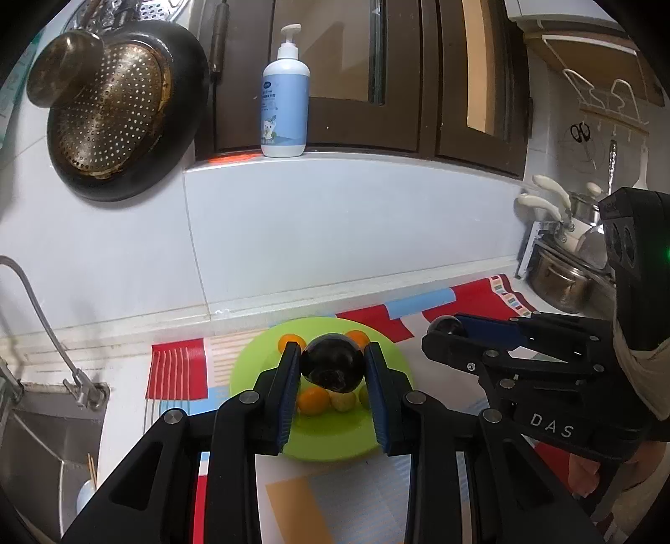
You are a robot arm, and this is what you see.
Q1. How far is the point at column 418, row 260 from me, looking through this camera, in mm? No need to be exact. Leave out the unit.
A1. 431

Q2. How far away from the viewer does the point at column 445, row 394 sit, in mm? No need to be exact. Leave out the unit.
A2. 283

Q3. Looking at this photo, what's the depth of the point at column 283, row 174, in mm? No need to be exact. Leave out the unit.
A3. 285

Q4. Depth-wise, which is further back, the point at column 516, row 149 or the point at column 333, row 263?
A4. point at column 516, row 149

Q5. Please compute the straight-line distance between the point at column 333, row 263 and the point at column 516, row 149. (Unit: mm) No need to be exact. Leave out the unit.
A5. 576

